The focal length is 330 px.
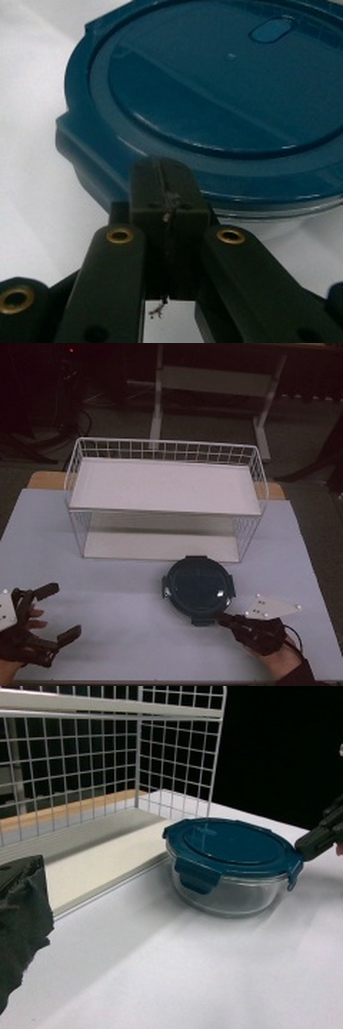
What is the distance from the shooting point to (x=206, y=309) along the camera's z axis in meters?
0.075

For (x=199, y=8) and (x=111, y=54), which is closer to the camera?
(x=111, y=54)

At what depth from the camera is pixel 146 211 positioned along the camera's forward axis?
74mm

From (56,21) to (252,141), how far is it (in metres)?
0.274

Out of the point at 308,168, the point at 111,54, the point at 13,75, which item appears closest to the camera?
the point at 308,168

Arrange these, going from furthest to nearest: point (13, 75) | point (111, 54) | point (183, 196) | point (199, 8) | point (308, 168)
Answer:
point (13, 75), point (199, 8), point (111, 54), point (308, 168), point (183, 196)

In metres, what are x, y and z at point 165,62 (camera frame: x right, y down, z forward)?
(-0.003, -0.050, 0.148)

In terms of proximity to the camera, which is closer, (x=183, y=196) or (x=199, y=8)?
(x=183, y=196)

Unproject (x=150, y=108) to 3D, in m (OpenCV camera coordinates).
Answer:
(-0.008, -0.023, 0.121)

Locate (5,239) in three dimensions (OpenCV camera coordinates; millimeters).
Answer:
(-90, 37, 165)

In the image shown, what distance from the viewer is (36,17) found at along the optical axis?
307mm

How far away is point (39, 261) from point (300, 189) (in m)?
0.127

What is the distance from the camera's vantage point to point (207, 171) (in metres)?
0.101

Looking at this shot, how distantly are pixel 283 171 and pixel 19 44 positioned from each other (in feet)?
0.892

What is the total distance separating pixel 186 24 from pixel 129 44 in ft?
0.108

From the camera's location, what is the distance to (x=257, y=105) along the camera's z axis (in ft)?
0.393

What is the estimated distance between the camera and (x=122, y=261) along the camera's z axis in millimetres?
62

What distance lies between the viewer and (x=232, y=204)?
9.7cm

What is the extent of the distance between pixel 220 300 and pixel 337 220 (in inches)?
5.30

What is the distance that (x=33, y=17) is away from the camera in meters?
0.307

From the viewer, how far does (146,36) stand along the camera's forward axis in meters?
0.165

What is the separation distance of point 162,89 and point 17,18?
0.849 feet

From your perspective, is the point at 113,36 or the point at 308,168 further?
the point at 113,36
